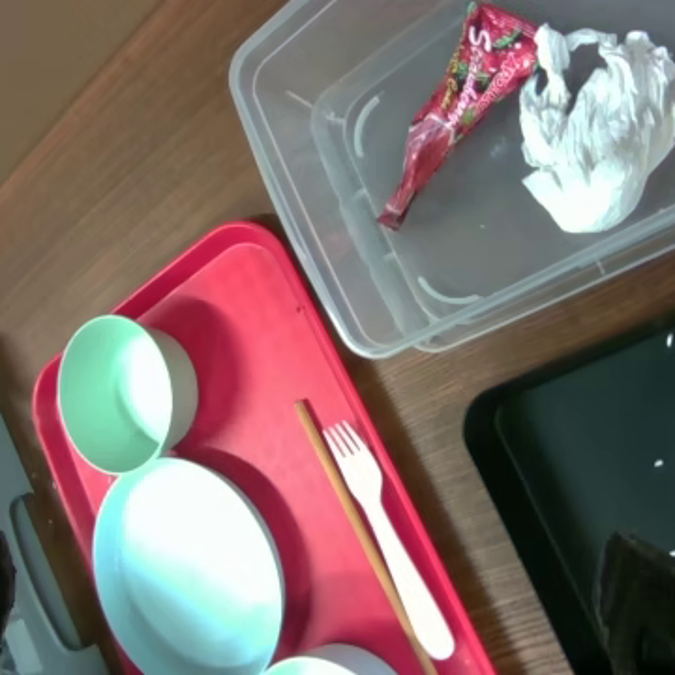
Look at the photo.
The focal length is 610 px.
the large round white plate at (186, 561) horizontal offset from tool tip:
9.4 centimetres to the left.
L/R offset from the gripper to the red wrapper:
10.3 centimetres to the right.
TCP correction for the white napkin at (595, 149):
14.2 centimetres to the right, 3.1 centimetres up.
gripper lateral delta to the red tray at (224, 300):
6.2 centimetres to the left.
